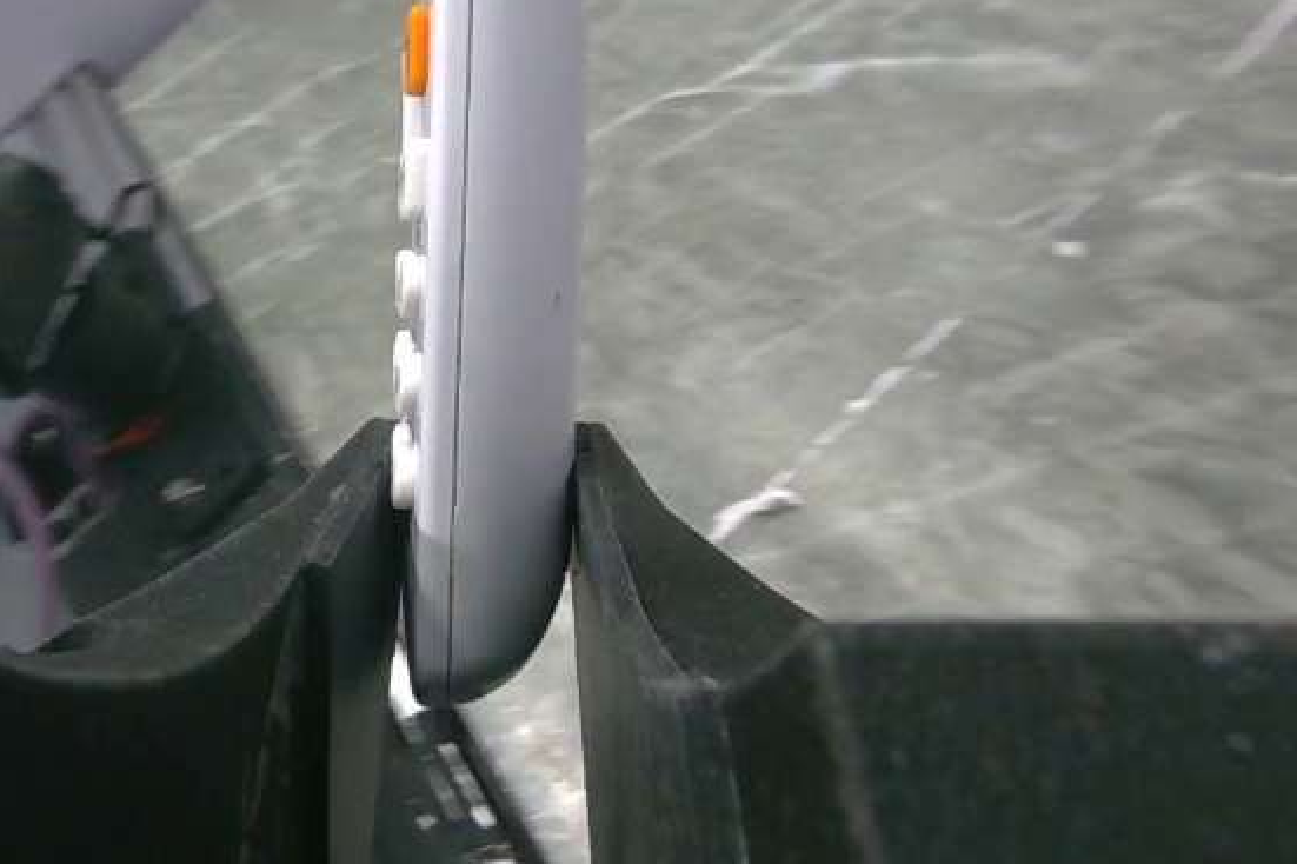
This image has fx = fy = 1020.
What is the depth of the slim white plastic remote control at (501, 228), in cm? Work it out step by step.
Actual span ≈ 1.8 cm
Edge pixels: (413, 225), (580, 232)
Span in the image = √((580 − 413)² + (232 − 225)²) = 167 px
Distance from the camera = focal length × actual span ÷ span in the image = 1020 × 1.8 ÷ 167 = 11.0 cm
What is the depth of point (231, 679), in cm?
6.1
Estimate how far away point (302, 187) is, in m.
0.53
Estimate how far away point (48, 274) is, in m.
0.41
